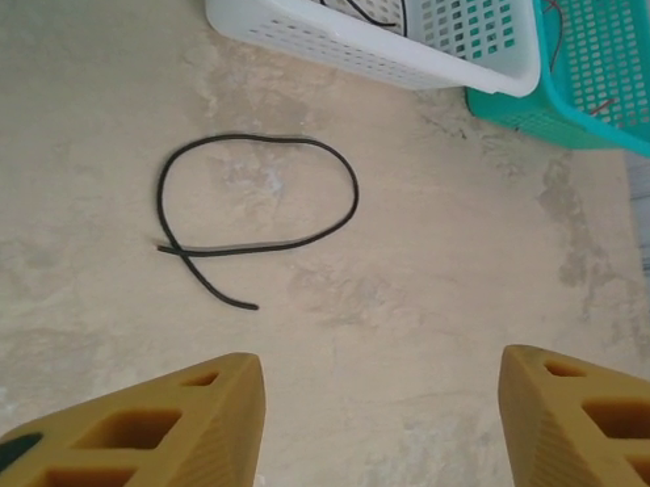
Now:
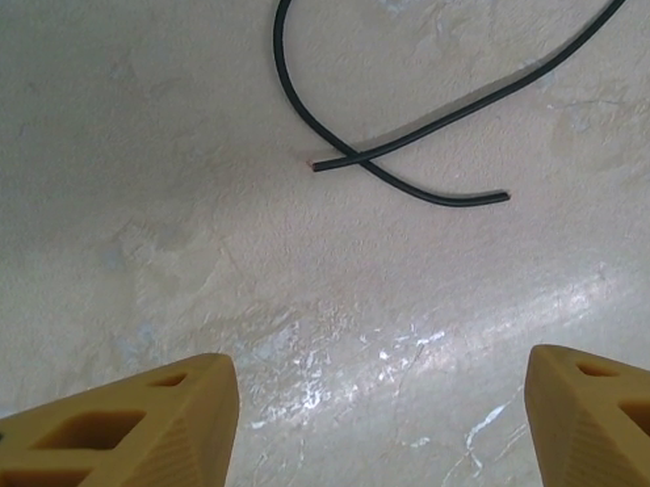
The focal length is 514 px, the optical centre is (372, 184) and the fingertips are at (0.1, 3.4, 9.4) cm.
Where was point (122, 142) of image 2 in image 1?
[39, 188]
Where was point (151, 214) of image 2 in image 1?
[34, 239]
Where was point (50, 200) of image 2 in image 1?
out of view
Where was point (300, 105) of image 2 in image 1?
[161, 212]
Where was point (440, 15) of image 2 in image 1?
[251, 197]
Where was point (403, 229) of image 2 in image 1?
[192, 307]
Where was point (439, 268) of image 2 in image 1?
[204, 340]
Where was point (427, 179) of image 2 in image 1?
[216, 281]
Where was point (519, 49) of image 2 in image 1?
[284, 230]
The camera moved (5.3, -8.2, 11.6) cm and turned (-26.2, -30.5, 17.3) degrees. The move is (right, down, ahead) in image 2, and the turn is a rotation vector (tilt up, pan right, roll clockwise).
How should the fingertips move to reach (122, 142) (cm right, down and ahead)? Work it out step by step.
Match in image 1: (39, 188)
Lens distortion: small
With the camera's turn undone = (39, 188) rotated by (26.2, 30.5, -17.3) degrees = (320, 9)
Parallax in x = 320 - 122 = 198 px
Pixels from centre = 320 - 372 = -52 px
Depth = (focal length * move right - pixels from centre * move ahead) / parallax = (514 * 5.3 - (-52) * 11.6) / 198 = (2724.2 - (-603.2)) / 198 = 3327.4 / 198 = 16.8 cm
Right of the camera = (x - centre x) * depth / focal length = (122 - 372) * 16.8 / 514 = -8.2 cm
Down from the camera = (y - centre y) * depth / focal length = (142 - 184) * 16.8 / 514 = -1.4 cm
Offset = (right, down, depth) - fingertips = (-8.2, -1.4, 16.8) - (0.1, 3.4, 9.4) = (-8.3, -4.8, 7.4) cm
If I closed now, would that point be between the fingertips? no
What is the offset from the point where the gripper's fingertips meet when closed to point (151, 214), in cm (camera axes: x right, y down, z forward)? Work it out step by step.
Match in image 1: (34, 239)
Lens distortion: small
With the camera's turn undone = (34, 239) rotated by (26.2, 30.5, -17.3) degrees = (336, 53)
Parallax in x = 336 - 151 = 185 px
Pixels from centre = 336 - 372 = -36 px
Depth = (focal length * move right - pixels from centre * move ahead) / parallax = (514 * 5.3 - (-36) * 11.6) / 185 = (2724.2 - (-417.6)) / 185 = 3141.8 / 185 = 17.0 cm
Right of the camera = (x - centre x) * depth / focal length = (151 - 372) * 17.0 / 514 = -7.3 cm
Down from the camera = (y - centre y) * depth / focal length = (214 - 184) * 17.0 / 514 = 1.0 cm
Offset = (right, down, depth) - fingertips = (-7.3, 1.0, 17.0) - (0.1, 3.4, 9.4) = (-7.4, -2.4, 7.6) cm
If I closed now, would that point be between the fingertips? no
